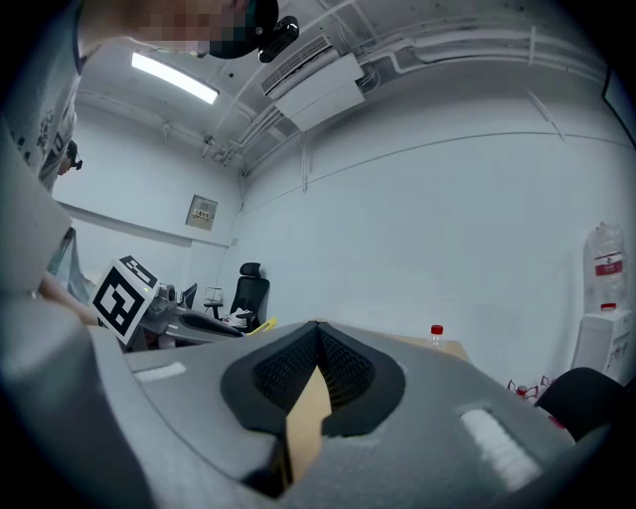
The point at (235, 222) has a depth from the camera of 2462 mm.
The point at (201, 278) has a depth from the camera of 2017 mm.
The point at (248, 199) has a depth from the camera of 2408 mm.
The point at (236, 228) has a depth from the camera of 2408 mm.
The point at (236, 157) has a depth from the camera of 2152 mm.
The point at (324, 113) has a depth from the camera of 1267 mm.
